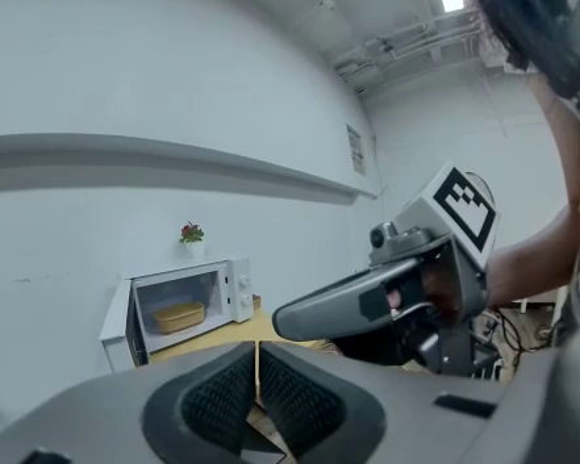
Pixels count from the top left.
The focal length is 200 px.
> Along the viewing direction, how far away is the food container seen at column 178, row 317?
~52.8 cm
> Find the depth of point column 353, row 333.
~12.1 cm
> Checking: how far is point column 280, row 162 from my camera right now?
~119.6 cm
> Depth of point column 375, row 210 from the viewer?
~269.9 cm
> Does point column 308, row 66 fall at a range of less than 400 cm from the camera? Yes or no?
Yes
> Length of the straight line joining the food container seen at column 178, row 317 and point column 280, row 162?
~101.5 cm
